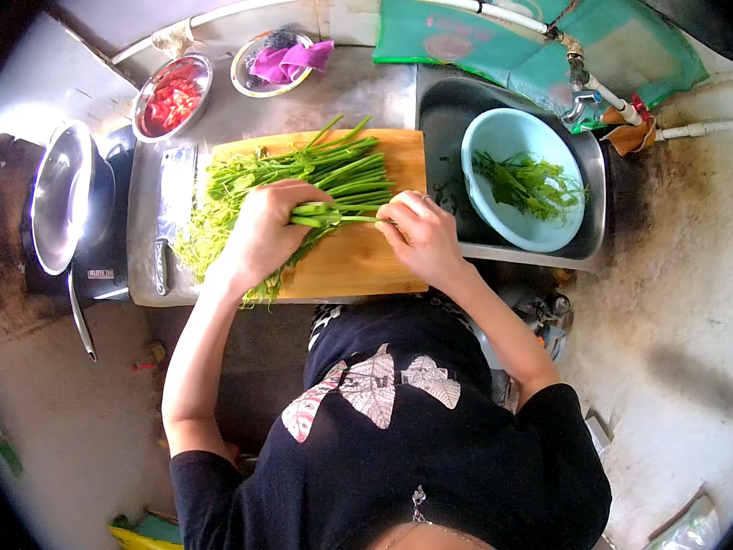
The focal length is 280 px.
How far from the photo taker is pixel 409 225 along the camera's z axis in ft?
0.998

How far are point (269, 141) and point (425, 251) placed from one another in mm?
337

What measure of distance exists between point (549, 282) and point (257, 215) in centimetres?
79.5

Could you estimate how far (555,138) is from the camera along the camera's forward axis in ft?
1.687

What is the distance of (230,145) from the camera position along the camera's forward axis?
42.4 cm

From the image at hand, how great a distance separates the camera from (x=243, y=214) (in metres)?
0.232

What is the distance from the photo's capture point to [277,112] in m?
0.438

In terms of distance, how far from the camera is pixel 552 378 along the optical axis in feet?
0.992

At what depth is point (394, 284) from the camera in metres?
0.476

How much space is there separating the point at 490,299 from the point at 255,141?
452 millimetres

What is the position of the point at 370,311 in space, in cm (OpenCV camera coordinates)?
(0.7, 6.1, 46.7)

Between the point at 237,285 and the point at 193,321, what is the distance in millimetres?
72

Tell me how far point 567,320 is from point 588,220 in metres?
0.384

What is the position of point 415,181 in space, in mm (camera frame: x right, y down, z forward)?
(80, -154, 442)

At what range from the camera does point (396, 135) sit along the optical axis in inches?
17.17

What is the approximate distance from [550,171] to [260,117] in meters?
0.683

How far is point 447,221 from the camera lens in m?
0.305

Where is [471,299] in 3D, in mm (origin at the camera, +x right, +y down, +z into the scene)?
(128, 30, 328)
